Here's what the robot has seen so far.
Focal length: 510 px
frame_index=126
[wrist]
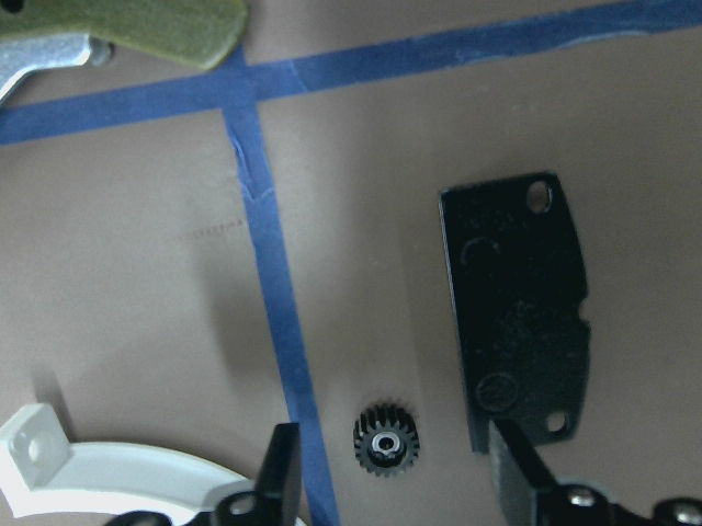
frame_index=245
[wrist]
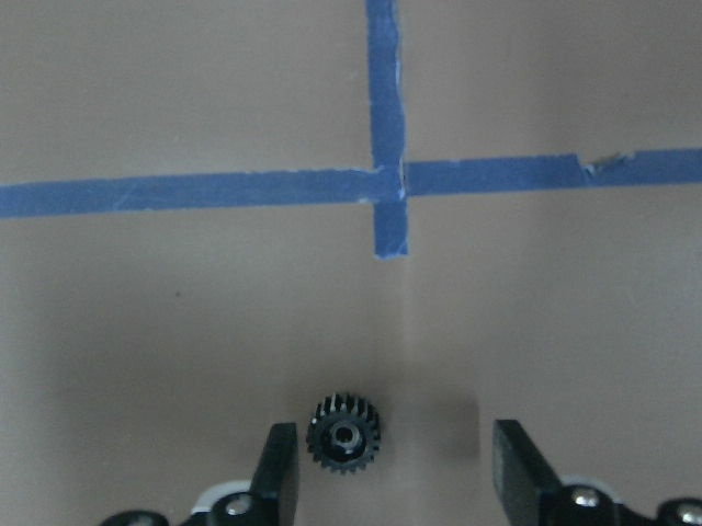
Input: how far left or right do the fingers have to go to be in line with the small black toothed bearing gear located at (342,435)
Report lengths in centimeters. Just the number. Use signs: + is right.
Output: -1.6
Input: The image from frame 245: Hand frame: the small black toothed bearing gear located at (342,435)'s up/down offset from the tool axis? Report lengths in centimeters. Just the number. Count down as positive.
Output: -0.7
